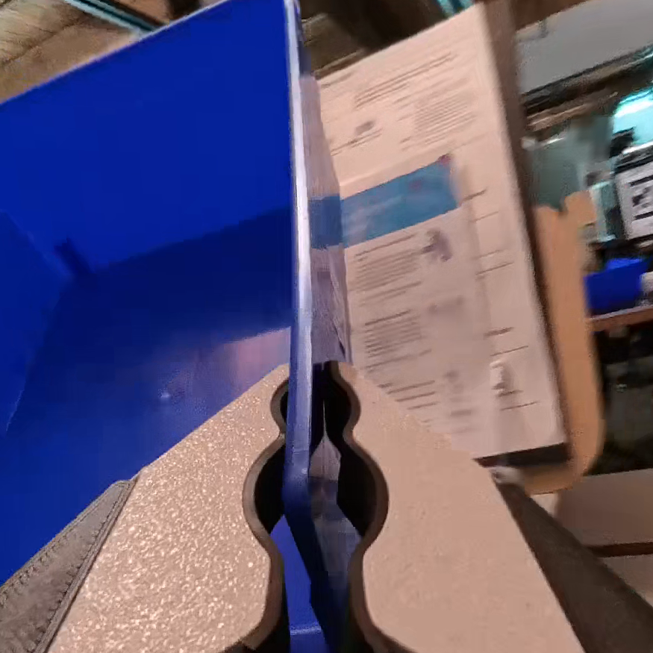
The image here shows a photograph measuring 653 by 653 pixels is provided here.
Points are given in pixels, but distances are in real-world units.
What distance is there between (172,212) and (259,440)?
10.83 inches

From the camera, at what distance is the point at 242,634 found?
6.5 cm

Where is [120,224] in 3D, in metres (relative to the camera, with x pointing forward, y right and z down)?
(0.357, -0.119, -0.053)

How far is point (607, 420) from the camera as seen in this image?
2792 mm

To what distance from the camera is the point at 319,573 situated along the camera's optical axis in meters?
0.110

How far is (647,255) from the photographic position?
2584mm

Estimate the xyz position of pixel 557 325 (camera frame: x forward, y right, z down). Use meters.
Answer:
(0.471, 0.177, 0.006)

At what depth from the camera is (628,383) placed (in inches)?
127.40

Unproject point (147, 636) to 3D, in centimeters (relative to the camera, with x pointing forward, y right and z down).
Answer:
(6.5, -2.1, 3.7)

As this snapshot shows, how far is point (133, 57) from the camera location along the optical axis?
0.309 meters

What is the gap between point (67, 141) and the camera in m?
0.330

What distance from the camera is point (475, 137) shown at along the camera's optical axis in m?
0.561

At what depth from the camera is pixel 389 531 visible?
3.20 inches
